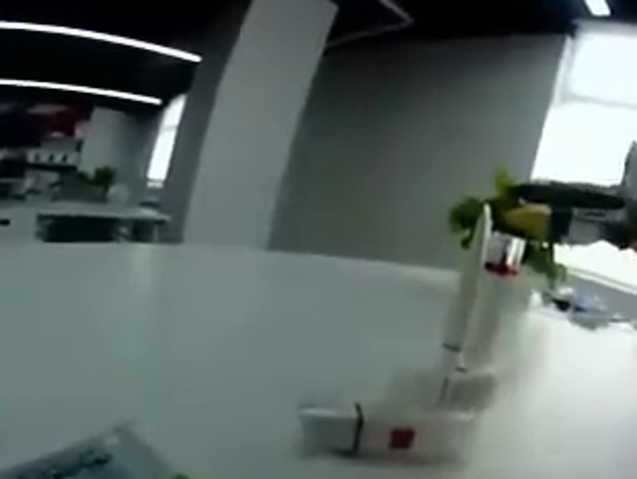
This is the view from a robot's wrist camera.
Which has the larger depth value, point (387, 440) or point (241, 165)? Return JSON.
Answer:
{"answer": "point (241, 165)"}
How far away from the viewer does point (588, 255) sit in feet? Return JSON.
Answer:
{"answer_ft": 7.0}
Could you tell me how far apart point (155, 138) and point (588, 255) really are in feet? Return JSON.
Answer:
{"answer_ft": 16.8}
Which is nearer to the camera, would you say: point (561, 27) or point (463, 40)? Return JSON.
Answer:
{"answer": "point (561, 27)"}
Compute the depth of point (204, 157) in camera coordinates. [feet] Return JSON.
Answer:
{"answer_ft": 9.7}
For the log: distance between point (241, 165) and point (463, 40) in feet? Return JSON.
Answer:
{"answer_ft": 6.2}
